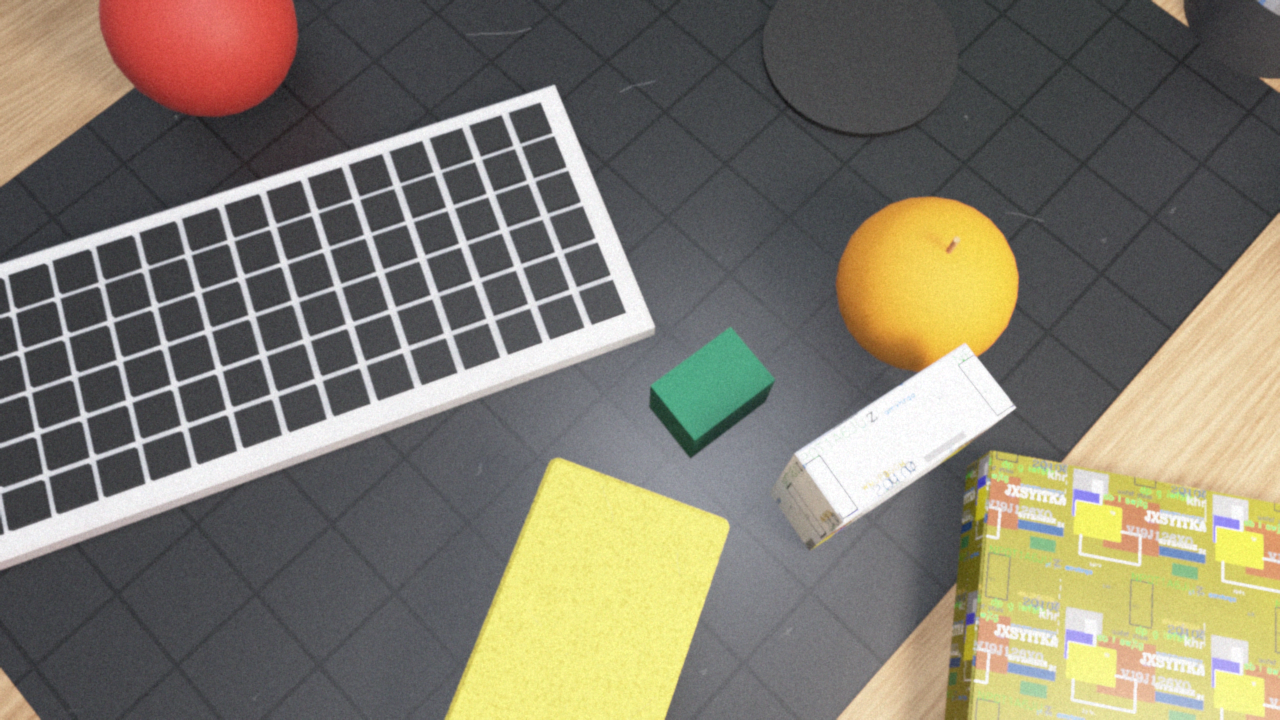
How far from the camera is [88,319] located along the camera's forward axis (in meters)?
0.430

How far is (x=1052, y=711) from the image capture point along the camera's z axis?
370 mm

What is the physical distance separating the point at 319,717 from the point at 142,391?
0.502 ft

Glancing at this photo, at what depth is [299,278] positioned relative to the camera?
437 millimetres

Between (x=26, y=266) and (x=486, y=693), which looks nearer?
(x=486, y=693)

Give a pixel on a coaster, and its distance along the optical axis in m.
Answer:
(860,62), 0.489 m

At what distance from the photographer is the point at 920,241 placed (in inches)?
15.40

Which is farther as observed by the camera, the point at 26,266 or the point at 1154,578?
the point at 26,266

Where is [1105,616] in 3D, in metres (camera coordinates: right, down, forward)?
(0.176, 0.097, 0.381)

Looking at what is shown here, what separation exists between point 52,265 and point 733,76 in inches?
12.65

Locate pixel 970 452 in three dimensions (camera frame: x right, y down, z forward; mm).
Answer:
(141, 40, 432)

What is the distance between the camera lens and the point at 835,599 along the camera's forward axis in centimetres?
41.2

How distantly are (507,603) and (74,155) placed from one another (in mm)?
303

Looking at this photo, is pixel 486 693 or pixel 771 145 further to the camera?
pixel 771 145

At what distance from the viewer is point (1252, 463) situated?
432 mm

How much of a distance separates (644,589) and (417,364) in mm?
136

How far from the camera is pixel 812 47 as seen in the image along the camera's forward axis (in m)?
0.492

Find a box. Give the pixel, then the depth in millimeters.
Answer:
[888,445], 358 millimeters

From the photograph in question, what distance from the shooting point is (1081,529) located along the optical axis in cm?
39.1
